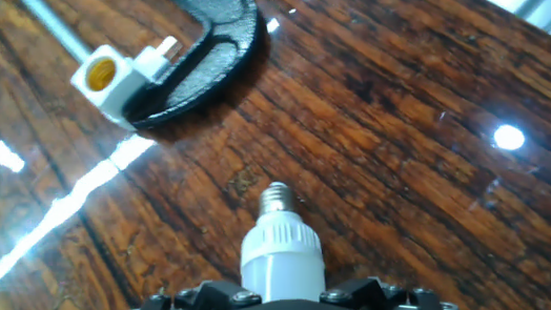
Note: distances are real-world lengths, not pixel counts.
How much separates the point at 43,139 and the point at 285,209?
0.238 meters

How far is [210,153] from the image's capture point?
356mm

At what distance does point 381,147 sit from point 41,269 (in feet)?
0.891

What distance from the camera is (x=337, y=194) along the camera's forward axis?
0.315m

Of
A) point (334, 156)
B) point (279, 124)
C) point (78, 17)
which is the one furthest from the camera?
point (78, 17)

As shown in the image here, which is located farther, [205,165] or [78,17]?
[78,17]

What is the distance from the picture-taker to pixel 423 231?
0.953 ft

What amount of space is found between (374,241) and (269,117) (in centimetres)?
11.8

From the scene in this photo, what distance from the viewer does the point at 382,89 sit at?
327 mm

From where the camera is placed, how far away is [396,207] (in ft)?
0.984

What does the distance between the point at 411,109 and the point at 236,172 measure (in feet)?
0.429

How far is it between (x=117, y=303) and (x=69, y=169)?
0.388 feet

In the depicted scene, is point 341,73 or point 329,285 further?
point 341,73

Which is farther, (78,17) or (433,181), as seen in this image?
(78,17)

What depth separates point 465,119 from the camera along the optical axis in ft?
0.992

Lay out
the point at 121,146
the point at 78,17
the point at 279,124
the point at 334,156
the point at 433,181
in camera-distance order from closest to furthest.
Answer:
the point at 433,181 → the point at 334,156 → the point at 279,124 → the point at 121,146 → the point at 78,17

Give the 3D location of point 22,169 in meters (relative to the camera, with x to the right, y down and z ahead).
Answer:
(-0.211, 0.012, 0.410)

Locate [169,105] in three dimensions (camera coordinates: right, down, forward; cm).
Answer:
(-7.9, -3.7, 35.9)

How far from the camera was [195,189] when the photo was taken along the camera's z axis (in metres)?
0.351

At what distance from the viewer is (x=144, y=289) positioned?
0.341 meters

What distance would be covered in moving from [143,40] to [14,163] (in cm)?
15.1

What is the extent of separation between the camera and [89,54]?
1.315ft

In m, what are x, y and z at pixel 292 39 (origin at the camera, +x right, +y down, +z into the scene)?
(0.013, -0.089, 0.363)
